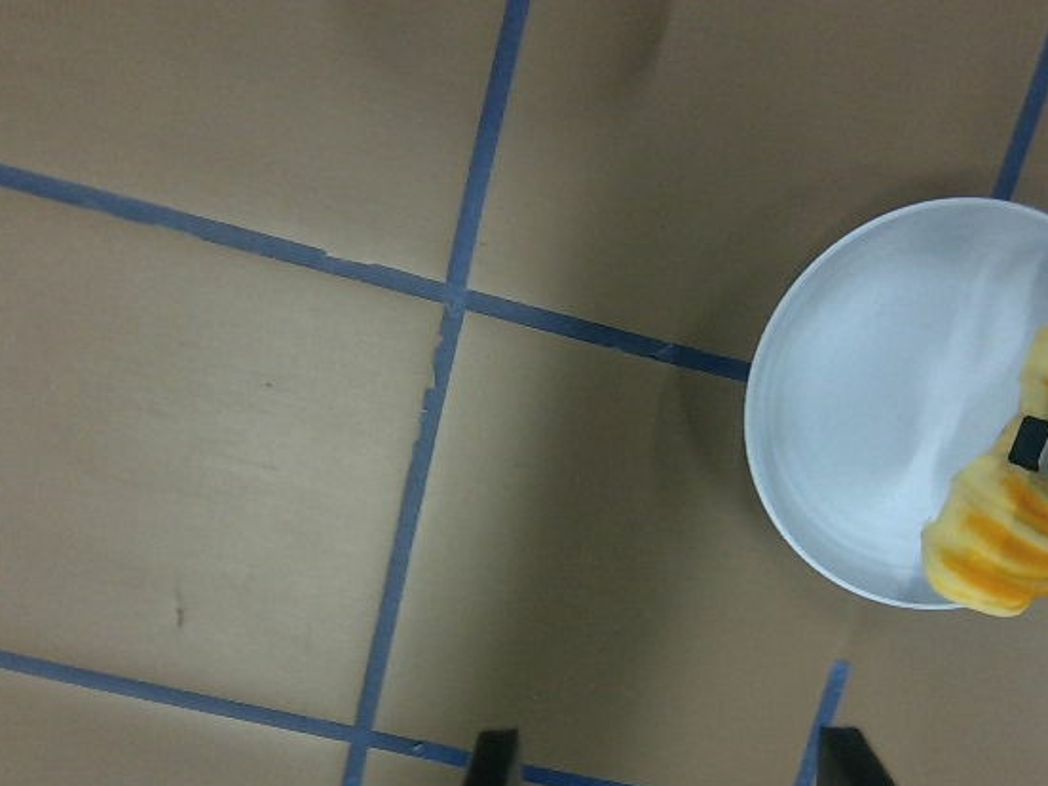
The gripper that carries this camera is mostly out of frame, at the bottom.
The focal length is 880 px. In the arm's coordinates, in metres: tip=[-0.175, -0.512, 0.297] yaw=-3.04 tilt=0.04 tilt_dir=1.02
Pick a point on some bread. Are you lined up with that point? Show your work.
Bread: pixel (1009, 528)
Where the gripper would land: (639, 487)
Gap right in the image ≈ 0.158 m
Gap up in the image ≈ -0.005 m
Image right, in the arm's axes = (cos(yaw), sin(yaw)) = (cos(-3.04), sin(-3.04)) = (-0.995, -0.101)
Image up, in the arm's axes = (-sin(yaw), cos(yaw)) = (0.101, -0.995)
Move = gap right × image right + gap up × image up = 0.158 × (-0.995, -0.101) + (-0.005) × (0.101, -0.995) = (-0.158, -0.011) m
New position = tip + move = (-0.175, -0.512) + (-0.158, -0.011) = (-0.333, -0.523) m
Distance to move = √((-0.158)² + (-0.011)²) = 0.158 m
Lined up (within 0.02 m)? 0.158 ≥ 0.02, so no
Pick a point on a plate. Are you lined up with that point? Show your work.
Plate: pixel (878, 416)
Where the gripper would land: (639, 487)
Gap right in the image ≈ 0.121 m
Gap up in the image ≈ 0.037 m
Image right, in the arm's axes = (cos(yaw), sin(yaw)) = (cos(-3.04), sin(-3.04)) = (-0.995, -0.101)
Image up, in the arm's axes = (-sin(yaw), cos(yaw)) = (0.101, -0.995)
Move = gap right × image right + gap up × image up = 0.121 × (-0.995, -0.101) + 0.037 × (0.101, -0.995) = (-0.117, -0.049) m
New position = tip + move = (-0.175, -0.512) + (-0.117, -0.049) = (-0.292, -0.561) m
Distance to move = √((-0.117)² + (-0.049)²) = 0.127 m
Lined up (within 0.02 m)? 0.127 ≥ 0.02, so no
